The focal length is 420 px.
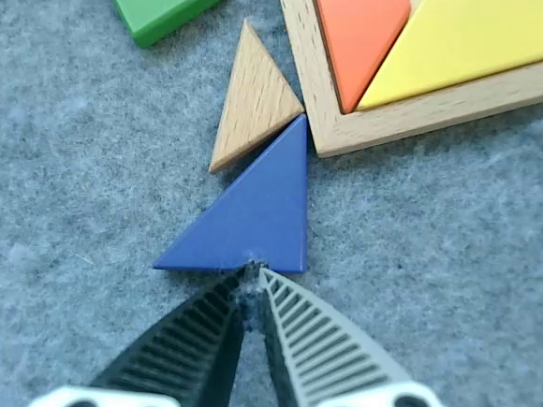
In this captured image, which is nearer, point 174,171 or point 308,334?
point 308,334

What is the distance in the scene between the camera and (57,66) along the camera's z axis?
0.146 metres

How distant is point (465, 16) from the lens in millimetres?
117

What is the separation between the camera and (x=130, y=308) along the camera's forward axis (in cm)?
13.6

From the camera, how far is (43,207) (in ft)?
0.470

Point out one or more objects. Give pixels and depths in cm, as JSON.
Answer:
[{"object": "dark blue triangle", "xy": [253, 216], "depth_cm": 12.2}, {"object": "bare wooden triangle", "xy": [253, 99], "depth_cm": 12.6}]

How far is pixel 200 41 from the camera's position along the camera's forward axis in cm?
13.8

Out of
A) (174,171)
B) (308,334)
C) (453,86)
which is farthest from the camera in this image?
(174,171)

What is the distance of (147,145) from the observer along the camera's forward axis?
0.139 m

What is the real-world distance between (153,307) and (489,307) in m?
0.101

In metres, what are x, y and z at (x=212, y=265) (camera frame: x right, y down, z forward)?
(-0.017, 0.018, 0.123)

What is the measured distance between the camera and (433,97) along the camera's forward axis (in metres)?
0.117

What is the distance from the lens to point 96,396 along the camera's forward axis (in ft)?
0.238

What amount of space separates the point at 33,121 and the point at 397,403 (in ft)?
0.463

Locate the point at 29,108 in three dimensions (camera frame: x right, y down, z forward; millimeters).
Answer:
(-83, -33, 147)

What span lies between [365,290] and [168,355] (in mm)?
62

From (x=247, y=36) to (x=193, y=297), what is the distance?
0.078 metres

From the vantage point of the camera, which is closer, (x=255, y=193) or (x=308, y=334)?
(x=308, y=334)
